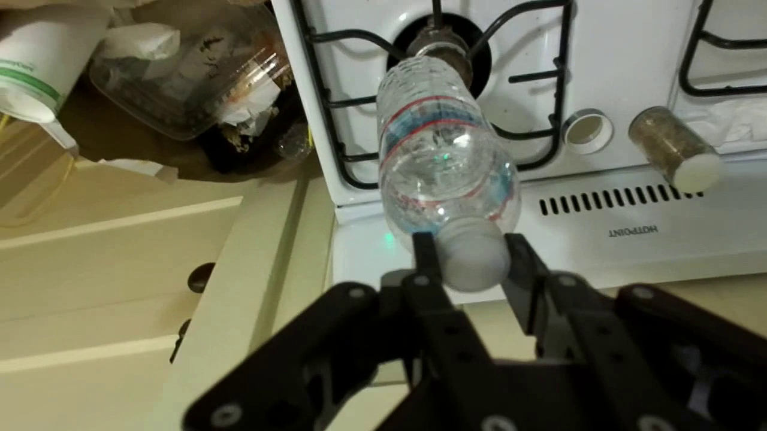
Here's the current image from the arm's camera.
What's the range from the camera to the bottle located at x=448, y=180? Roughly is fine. 19 cm
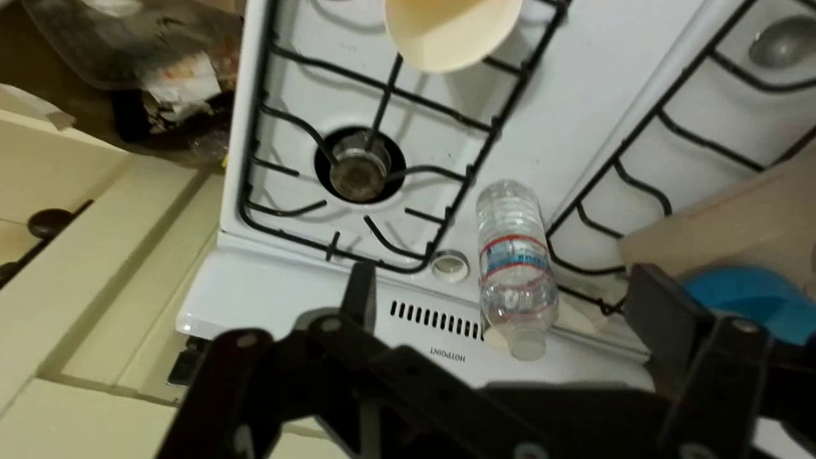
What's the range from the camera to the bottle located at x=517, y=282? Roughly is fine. 37 cm
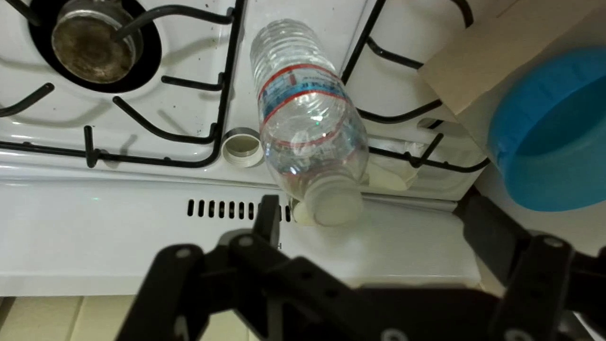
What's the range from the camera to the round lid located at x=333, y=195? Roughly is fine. 17 cm
